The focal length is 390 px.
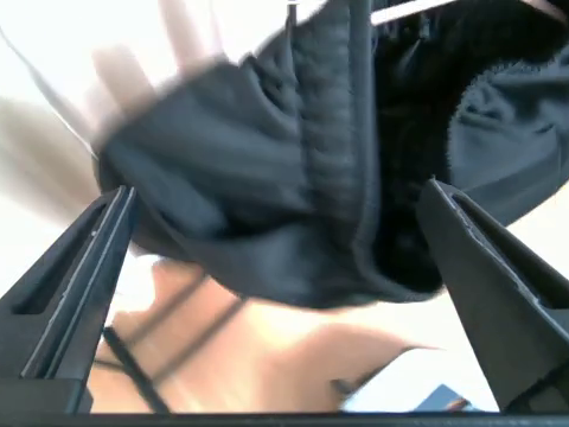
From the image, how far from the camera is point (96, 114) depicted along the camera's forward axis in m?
0.809

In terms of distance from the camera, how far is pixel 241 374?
4.219ft

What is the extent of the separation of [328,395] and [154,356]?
60.4cm

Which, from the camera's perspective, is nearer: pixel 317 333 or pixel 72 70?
pixel 72 70

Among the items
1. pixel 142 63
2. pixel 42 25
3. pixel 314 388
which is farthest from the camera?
pixel 314 388

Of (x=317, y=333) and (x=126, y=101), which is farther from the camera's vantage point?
(x=317, y=333)

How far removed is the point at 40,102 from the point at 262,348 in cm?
99.2

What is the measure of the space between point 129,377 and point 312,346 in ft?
2.089

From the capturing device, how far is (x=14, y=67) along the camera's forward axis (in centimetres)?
61.8

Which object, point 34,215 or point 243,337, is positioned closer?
point 34,215

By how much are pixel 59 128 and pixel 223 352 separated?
2.938 feet

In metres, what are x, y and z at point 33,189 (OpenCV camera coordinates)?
(-0.560, -0.054, 0.817)

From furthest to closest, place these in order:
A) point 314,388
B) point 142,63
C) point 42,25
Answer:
1. point 314,388
2. point 142,63
3. point 42,25

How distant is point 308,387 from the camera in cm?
125.9

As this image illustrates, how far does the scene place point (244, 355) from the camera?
1312mm

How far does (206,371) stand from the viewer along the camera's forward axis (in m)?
1.294

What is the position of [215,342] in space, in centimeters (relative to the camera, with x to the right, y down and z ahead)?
(-24.4, 44.7, 133.4)

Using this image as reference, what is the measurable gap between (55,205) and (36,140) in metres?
0.204

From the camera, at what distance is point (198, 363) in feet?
4.287

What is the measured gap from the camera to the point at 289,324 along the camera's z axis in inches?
53.11

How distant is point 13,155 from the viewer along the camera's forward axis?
0.732 meters

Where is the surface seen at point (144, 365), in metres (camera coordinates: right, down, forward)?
(-0.491, 0.532, 1.312)

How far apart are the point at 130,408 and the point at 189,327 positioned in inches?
12.27
